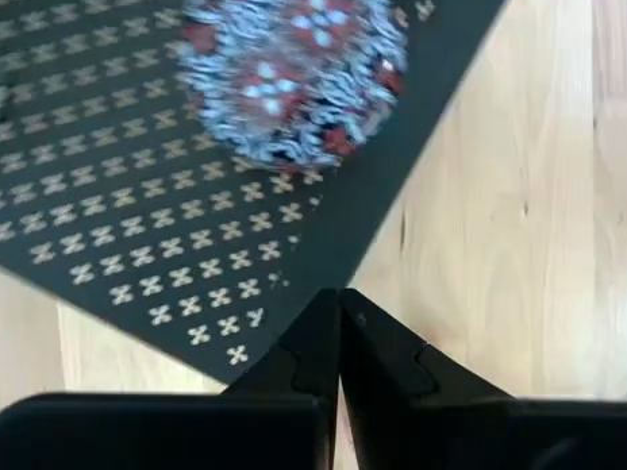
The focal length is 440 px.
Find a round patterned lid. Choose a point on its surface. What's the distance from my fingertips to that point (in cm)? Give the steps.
Where the fingertips would meet: at (334, 308), depth ≈ 11.0 cm
Round patterned lid: at (292, 51), depth ≈ 11.7 cm
Forward = object depth - fingertip depth = 11.7 - 11.0 = 0.7 cm
Right of the fingertips ≈ -1.1 cm
Down from the fingertips ≈ -6.7 cm
Total distance = √(forward² + right² + down²) = √(0.7² + (-1.1)² + (-6.7)²) = 6.8 cm
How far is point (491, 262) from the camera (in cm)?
31.1
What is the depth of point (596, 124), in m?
0.31
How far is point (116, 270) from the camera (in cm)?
16.0
